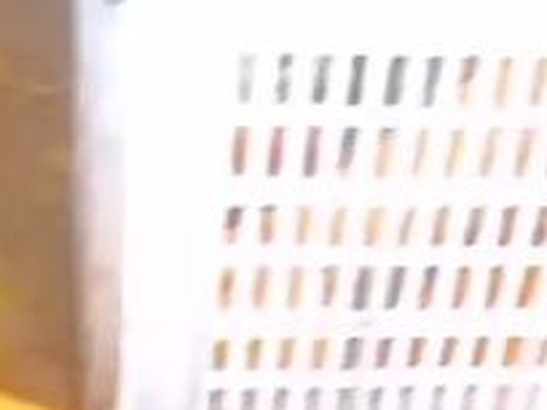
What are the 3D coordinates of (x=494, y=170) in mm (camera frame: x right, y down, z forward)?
(101, -16, 716)

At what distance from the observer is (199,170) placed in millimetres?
695

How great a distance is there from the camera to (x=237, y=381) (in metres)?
0.768

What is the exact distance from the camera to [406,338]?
2.518 feet

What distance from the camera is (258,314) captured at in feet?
2.451

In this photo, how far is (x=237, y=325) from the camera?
0.749 meters

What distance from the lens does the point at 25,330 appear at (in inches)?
34.13

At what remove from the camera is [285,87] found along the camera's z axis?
26.70 inches

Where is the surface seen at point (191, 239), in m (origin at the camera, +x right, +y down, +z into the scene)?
(-0.038, 0.016, 0.717)

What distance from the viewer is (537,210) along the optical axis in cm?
73.2

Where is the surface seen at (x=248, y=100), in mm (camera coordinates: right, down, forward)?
(-11, -46, 678)

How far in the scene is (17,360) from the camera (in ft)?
2.775

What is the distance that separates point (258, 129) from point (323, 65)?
4.1cm

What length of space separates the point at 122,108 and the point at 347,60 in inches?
3.96
